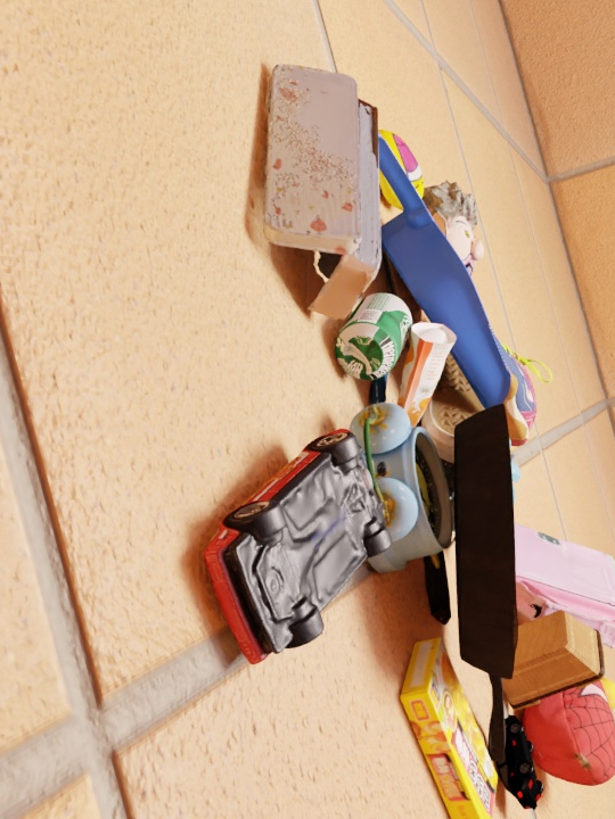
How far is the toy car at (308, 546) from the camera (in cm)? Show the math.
Endpoints: (223, 613), (374, 482)
Real size ≈ 12.2 cm
Size in the image = √((374 - 223)² + (613 - 482)²) = 200 px
Focal length ≈ 1050 px
Distance from the camera = focal length · real size / size in the image = 1050 · 12.2 / 200 = 64.0 cm
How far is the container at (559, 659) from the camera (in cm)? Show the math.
Endpoints: (502, 683), (602, 645)
Real size ≈ 11.0 cm
Size in the image = √((602 - 502)² + (683 - 645)²) = 107 px
Distance from the camera = focal length · real size / size in the image = 1050 · 11.0 / 107 = 107.9 cm
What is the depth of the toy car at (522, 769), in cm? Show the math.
Endpoints: (505, 716), (532, 810)
Real size ≈ 9.5 cm
Size in the image = √((532 - 505)² + (810 - 716)²) = 98 px
Distance from the camera = focal length · real size / size in the image = 1050 · 9.5 / 98 = 101.8 cm
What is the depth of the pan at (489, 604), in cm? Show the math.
Endpoints: (485, 408), (494, 762)
Real size ≈ 30.6 cm
Size in the image = √((494 - 485)² + (762 - 408)²) = 354 px
Distance from the camera = focal length · real size / size in the image = 1050 · 30.6 / 354 = 90.8 cm
